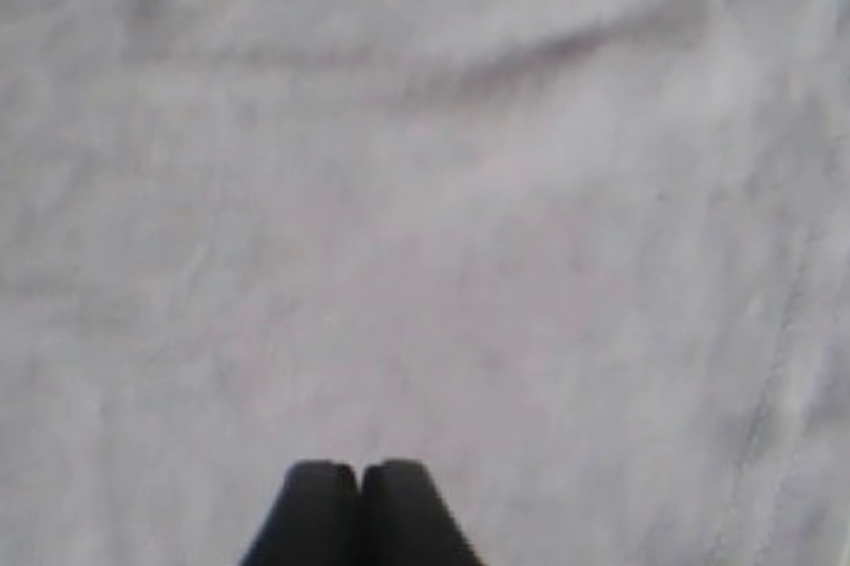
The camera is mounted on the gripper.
left or right the shirt at column 190, row 168 ... left
the shirt at column 190, row 168 distance along gripper axis (inches) ... 4.6
